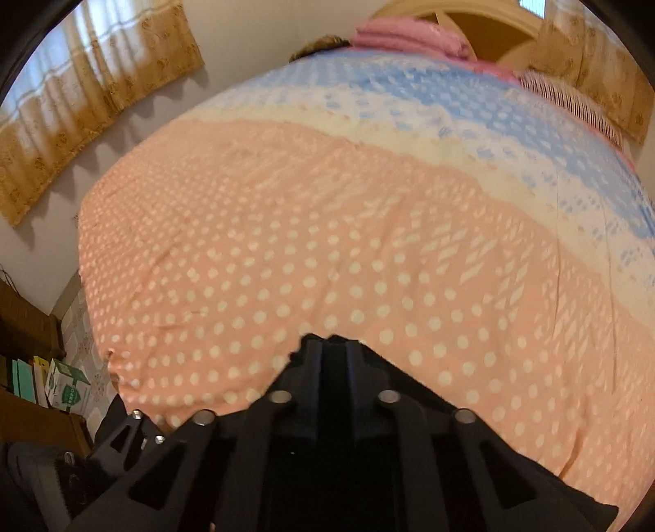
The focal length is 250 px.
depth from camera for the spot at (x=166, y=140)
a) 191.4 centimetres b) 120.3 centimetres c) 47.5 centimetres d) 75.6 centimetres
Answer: c) 47.5 centimetres
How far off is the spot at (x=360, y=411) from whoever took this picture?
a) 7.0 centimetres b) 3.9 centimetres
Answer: a) 7.0 centimetres
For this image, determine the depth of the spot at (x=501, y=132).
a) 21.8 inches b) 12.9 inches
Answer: b) 12.9 inches
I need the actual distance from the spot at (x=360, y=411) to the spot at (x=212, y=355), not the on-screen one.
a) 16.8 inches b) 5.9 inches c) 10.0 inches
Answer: b) 5.9 inches
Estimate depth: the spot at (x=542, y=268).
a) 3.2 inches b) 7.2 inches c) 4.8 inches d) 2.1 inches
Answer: b) 7.2 inches
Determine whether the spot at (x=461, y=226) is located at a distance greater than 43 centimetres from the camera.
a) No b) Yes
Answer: a) No
